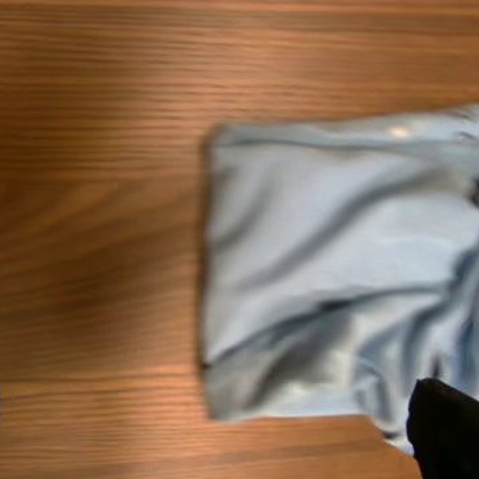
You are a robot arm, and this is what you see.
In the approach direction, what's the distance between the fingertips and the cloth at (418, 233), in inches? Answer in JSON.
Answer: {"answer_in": 7.2}
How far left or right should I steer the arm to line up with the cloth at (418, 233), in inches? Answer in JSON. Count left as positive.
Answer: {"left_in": -5.5}
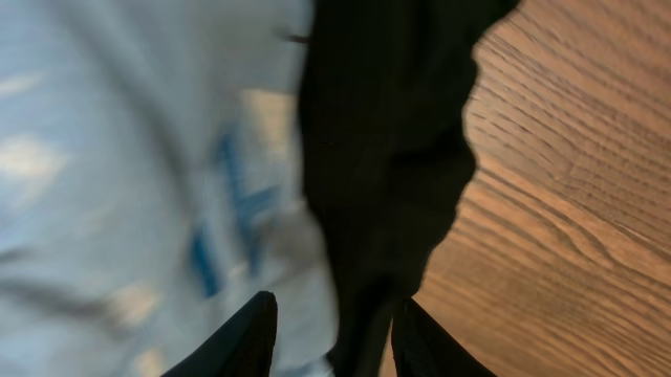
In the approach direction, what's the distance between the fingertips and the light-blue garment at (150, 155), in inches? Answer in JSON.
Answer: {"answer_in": 0.9}
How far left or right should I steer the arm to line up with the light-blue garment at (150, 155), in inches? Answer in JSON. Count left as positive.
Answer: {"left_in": 2.1}
